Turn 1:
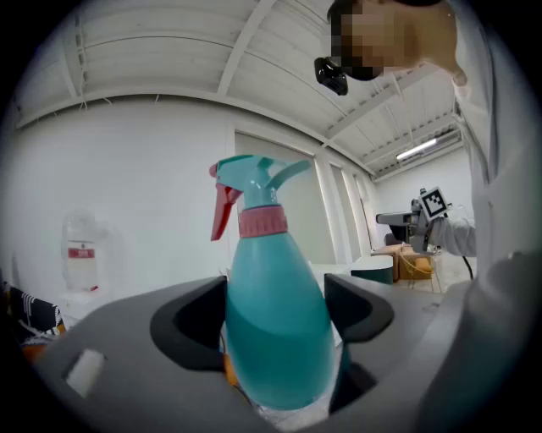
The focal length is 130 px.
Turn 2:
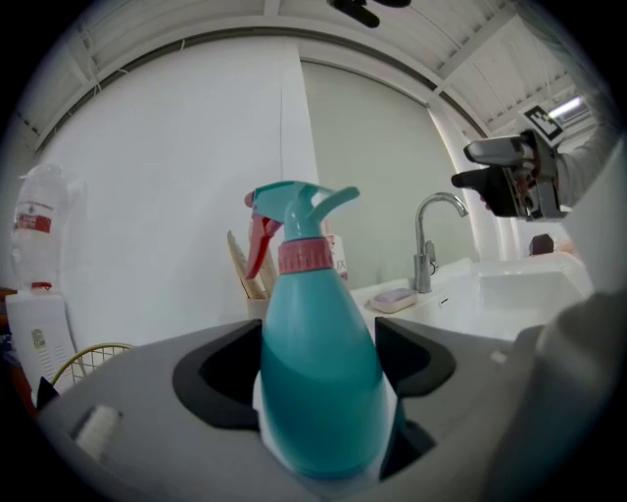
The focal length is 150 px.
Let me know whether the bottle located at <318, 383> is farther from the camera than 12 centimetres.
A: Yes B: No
B

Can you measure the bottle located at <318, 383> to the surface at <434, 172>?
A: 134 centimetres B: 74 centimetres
A

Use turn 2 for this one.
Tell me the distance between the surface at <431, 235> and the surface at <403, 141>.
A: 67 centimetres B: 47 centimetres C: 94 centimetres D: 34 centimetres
A

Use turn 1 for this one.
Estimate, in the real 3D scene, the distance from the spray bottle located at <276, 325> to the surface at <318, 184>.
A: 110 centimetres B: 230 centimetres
B

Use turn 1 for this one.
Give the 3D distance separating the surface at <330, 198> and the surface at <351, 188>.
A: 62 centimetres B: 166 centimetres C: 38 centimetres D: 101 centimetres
D

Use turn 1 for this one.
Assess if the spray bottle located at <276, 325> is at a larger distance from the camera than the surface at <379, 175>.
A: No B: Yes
A

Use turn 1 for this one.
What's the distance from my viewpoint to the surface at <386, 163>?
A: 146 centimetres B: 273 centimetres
B

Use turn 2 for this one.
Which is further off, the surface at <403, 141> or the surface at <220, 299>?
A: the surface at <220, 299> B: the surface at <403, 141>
B

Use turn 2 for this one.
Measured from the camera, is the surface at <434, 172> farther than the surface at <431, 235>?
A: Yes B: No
A

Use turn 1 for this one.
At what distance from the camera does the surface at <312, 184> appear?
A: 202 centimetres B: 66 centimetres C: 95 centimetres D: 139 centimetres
A

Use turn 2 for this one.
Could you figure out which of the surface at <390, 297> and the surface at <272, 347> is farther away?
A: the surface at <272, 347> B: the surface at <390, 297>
B

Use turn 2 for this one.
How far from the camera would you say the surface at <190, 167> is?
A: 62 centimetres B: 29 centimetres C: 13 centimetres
B

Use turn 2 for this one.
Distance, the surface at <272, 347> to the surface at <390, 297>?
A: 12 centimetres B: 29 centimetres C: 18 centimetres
B

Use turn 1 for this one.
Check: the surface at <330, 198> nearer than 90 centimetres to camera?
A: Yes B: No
B

